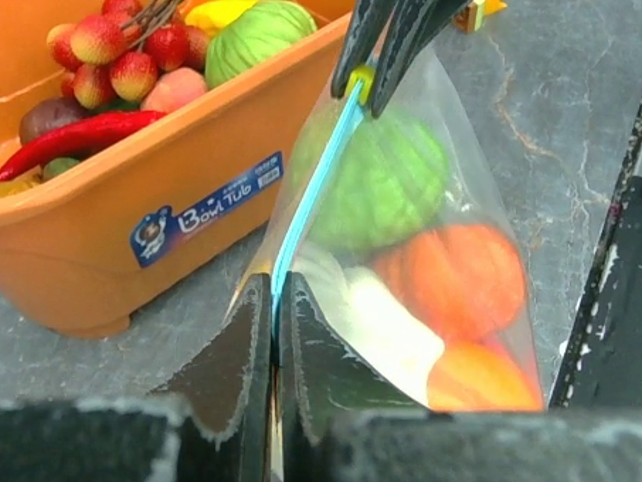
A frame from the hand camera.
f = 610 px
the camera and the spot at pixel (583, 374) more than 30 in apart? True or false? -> False
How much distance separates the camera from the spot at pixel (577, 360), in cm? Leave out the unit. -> 40.9
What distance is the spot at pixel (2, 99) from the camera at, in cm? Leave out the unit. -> 51.6
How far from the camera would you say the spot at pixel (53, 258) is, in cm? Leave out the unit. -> 34.1
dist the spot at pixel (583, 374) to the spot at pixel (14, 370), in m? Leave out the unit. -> 0.384
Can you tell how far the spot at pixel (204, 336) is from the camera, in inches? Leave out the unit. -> 17.1
